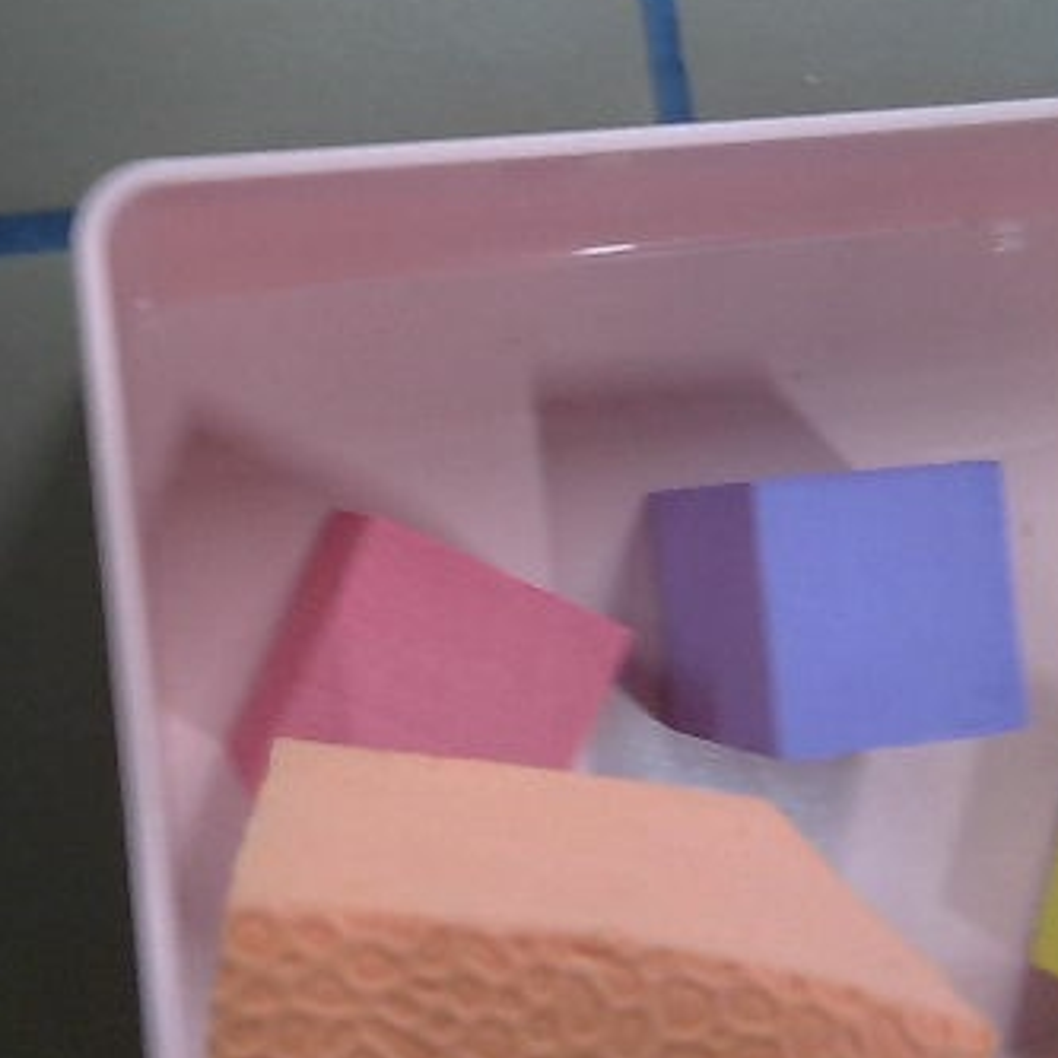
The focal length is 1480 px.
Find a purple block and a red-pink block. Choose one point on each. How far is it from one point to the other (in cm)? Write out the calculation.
Purple block: at (834, 602), depth ~ 32.4 cm
Red-pink block: at (417, 649), depth ~ 30.4 cm
Offset in the image plane ~ 9.2 cm
Depth offset = 32.4 - 30.4 = 2.0 cm
Distance = sqrt(offset in the image plane**2 + depth offset**2) = sqrt(9.2**2 + 2.0**2) = 9.4 cm
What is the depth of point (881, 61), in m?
0.404
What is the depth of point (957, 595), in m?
0.330
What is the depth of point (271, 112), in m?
0.367
